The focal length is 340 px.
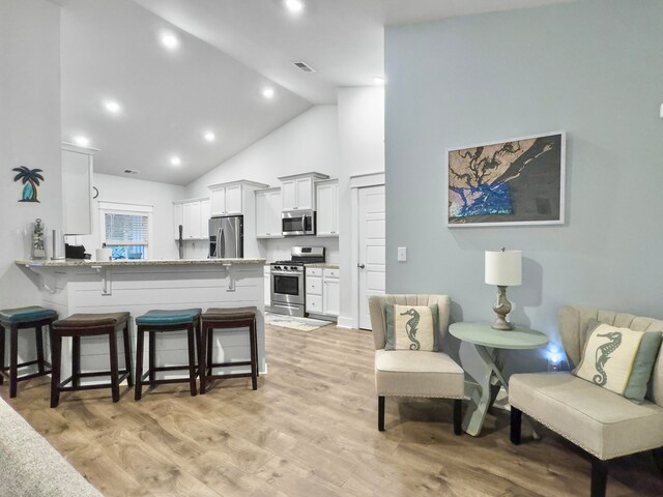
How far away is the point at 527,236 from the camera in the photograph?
2.48m

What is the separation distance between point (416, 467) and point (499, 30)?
9.91 ft

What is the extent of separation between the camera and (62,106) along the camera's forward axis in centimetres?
508

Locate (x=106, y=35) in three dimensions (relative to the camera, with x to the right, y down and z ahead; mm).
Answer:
(-2733, -2582, 4148)

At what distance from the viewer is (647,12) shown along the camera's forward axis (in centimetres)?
212

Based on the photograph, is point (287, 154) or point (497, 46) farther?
point (287, 154)

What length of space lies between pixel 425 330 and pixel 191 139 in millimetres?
5851

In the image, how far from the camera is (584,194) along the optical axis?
7.51 feet

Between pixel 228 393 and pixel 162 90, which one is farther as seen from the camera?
pixel 162 90

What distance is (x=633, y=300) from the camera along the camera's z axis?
2.17 meters

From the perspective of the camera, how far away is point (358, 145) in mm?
4875

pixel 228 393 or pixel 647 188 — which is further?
pixel 228 393

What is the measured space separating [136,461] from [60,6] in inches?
176

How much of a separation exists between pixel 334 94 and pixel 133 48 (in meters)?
2.80

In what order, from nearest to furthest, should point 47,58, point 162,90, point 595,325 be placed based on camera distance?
point 595,325 < point 47,58 < point 162,90

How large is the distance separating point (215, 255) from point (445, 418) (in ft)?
18.5

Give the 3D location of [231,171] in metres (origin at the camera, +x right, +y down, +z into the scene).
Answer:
(-2.20, -1.70, 7.51)

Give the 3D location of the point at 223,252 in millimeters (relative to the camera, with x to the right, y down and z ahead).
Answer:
(-2154, 72, 6805)

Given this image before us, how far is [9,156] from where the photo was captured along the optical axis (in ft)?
10.4

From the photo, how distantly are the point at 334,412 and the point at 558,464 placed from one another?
1.40 metres

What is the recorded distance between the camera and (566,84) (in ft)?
7.68

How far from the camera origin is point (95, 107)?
5.21 meters

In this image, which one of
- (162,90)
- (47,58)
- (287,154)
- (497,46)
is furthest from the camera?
(287,154)
